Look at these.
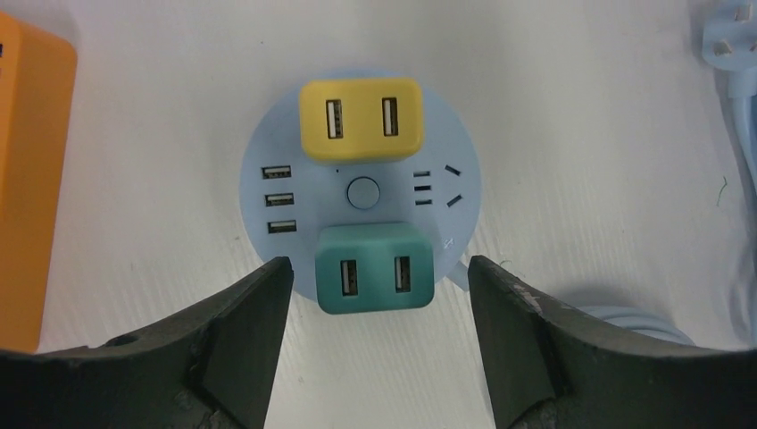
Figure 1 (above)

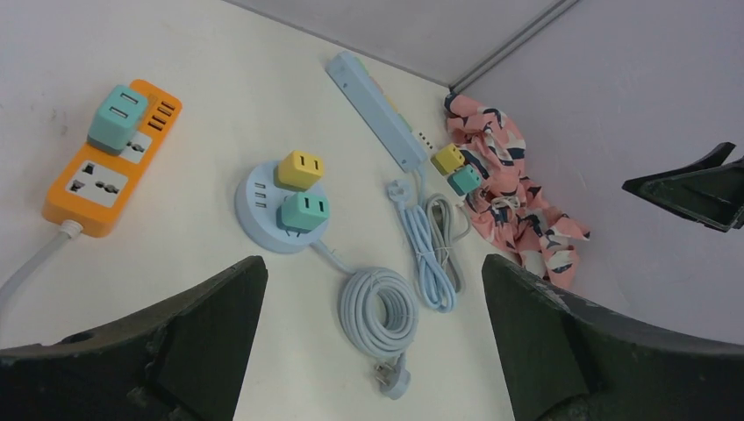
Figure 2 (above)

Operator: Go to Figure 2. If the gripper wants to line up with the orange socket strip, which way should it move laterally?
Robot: left
